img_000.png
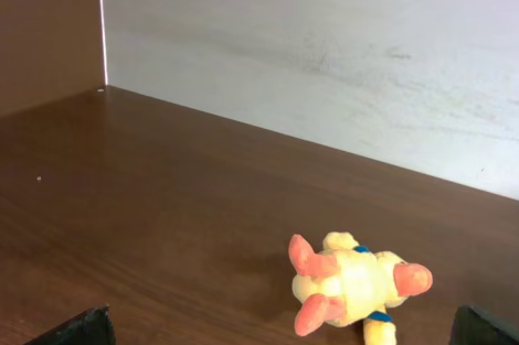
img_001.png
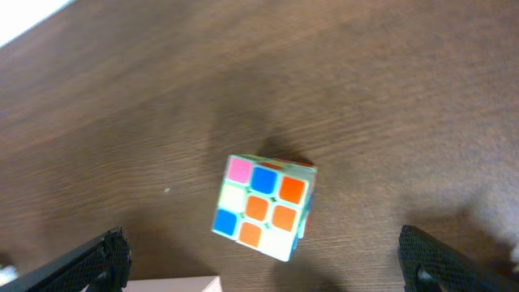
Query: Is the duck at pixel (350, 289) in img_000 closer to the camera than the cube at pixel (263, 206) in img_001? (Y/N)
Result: N
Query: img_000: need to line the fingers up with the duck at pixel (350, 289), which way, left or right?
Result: right
